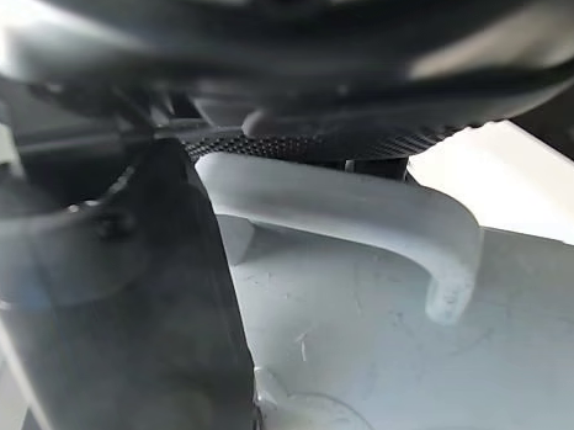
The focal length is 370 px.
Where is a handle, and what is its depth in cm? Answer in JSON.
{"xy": [416, 222], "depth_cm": 6.6}
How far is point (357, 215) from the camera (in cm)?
6.7
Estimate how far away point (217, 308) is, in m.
0.056
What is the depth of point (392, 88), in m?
0.048
